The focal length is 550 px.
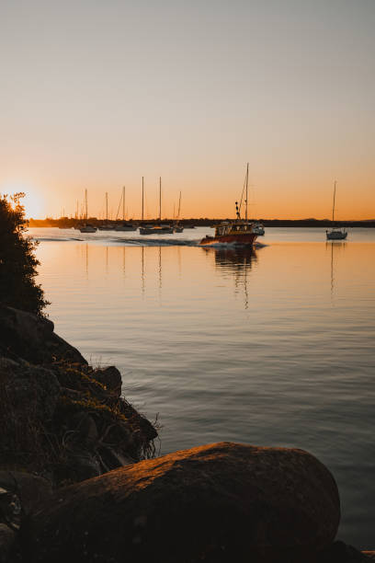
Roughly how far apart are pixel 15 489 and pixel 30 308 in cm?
902

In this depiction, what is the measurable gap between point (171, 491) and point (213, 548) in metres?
0.49

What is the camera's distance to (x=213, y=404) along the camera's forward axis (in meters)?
11.0

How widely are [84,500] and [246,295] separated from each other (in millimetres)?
25032

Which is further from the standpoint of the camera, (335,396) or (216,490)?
(335,396)

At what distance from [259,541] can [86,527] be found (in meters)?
1.24

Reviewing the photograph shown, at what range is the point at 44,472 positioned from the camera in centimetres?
639

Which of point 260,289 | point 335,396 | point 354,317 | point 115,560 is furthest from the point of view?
point 260,289

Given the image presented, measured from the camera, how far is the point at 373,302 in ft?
88.3

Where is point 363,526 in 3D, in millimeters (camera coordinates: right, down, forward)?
(2097, 2918, 6547)

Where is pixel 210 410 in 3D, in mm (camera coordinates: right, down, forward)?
(453, 2495, 10617)

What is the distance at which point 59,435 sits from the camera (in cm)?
755

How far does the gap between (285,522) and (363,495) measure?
148 inches

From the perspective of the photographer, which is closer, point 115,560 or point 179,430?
point 115,560

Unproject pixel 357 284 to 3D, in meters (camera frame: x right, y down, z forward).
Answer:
(10.76, 0.20, 34.88)

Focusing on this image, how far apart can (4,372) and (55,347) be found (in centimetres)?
374

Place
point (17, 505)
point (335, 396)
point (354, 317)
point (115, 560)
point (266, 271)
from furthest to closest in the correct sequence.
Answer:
point (266, 271) → point (354, 317) → point (335, 396) → point (17, 505) → point (115, 560)

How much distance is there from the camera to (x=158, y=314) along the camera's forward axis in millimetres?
23125

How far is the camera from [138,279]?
38406 millimetres

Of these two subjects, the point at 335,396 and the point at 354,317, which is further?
the point at 354,317

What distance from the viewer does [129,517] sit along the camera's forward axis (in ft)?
12.9

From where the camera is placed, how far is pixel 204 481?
4.15m

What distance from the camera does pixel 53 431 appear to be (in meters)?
7.65
